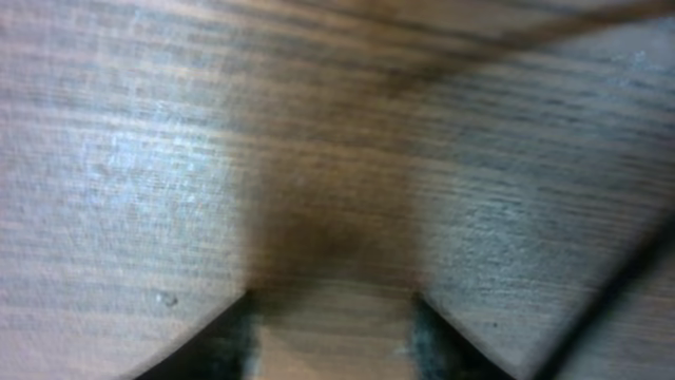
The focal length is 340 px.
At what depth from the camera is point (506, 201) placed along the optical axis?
0.249 feet

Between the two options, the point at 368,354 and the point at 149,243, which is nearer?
the point at 149,243

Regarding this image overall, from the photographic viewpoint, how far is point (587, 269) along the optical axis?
0.090 metres

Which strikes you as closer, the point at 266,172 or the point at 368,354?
the point at 266,172

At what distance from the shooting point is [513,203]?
0.251ft

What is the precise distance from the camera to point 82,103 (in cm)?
6.3

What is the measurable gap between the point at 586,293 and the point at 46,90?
0.448 feet

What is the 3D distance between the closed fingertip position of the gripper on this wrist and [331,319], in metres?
0.010

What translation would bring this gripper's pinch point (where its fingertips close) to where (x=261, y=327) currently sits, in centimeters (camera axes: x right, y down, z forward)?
(-2.3, 0.9, 1.1)

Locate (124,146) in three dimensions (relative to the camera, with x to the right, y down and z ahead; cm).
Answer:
(-4.3, -0.9, 6.8)

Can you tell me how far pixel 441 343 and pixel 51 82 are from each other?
88mm

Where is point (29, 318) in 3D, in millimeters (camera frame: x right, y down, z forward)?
(-95, 39, 104)

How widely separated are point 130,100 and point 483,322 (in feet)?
0.359

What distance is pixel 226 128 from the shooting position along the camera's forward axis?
2.58 inches

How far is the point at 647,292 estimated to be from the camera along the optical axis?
0.096 m

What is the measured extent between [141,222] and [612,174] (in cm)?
10.5

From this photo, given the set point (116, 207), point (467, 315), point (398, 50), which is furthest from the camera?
point (467, 315)

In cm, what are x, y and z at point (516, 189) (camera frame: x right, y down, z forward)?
(3.9, 0.0, 7.4)

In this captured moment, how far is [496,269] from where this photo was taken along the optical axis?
0.090m

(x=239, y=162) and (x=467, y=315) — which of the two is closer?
(x=239, y=162)

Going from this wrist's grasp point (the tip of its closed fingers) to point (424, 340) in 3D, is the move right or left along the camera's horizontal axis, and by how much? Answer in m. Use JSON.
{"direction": "right", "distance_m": 0.021}

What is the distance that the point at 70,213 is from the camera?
3.09 inches

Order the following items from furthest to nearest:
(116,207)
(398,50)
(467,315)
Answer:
(467,315)
(116,207)
(398,50)

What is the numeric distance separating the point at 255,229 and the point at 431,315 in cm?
4.5

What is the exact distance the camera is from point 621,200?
2.98 inches

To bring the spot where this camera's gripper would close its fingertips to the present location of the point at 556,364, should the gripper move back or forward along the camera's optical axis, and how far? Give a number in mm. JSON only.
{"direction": "forward", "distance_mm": 25}
